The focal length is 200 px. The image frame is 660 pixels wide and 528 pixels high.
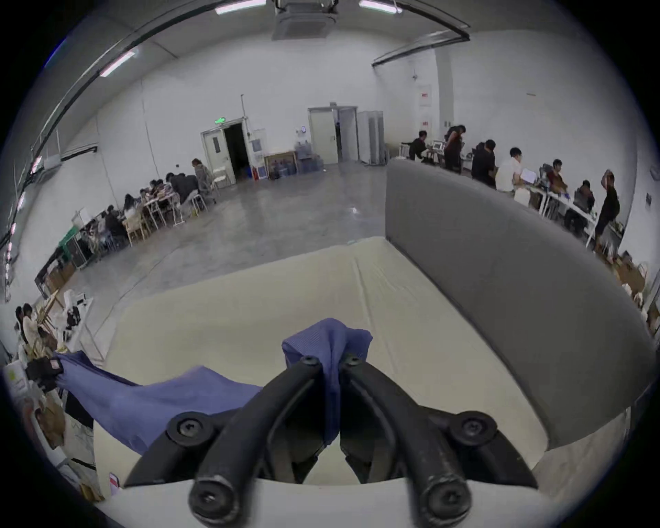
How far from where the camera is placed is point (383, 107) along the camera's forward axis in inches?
203.96

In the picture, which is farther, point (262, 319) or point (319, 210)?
point (319, 210)

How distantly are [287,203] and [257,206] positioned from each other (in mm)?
645

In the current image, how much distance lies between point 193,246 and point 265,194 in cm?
224.3

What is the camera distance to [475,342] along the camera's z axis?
0.573 metres

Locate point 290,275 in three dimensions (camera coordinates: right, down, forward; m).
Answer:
(-0.209, 0.060, 1.013)

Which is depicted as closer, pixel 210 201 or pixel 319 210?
pixel 319 210

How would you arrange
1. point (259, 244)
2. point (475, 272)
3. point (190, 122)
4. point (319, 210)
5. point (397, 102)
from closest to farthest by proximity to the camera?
1. point (475, 272)
2. point (259, 244)
3. point (319, 210)
4. point (190, 122)
5. point (397, 102)

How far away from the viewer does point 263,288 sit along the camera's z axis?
944 millimetres

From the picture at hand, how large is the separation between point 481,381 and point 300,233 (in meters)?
2.274

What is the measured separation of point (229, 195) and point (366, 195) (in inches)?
145.72

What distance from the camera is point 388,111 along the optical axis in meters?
5.307

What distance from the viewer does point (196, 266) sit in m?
2.048

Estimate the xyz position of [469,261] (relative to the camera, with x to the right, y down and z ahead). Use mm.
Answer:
(501, -9, 586)

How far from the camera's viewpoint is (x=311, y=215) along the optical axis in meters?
2.814

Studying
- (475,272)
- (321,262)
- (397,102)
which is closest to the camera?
(475,272)

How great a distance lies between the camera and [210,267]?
78.61 inches

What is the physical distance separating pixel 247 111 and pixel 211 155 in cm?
177.2

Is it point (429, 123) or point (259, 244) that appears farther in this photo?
point (429, 123)

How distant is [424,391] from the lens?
486mm

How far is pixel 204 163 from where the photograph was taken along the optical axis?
4.869 metres

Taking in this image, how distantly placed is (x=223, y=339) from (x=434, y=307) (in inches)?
35.54

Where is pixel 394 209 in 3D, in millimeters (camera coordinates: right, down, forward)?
(349, -297, 995)
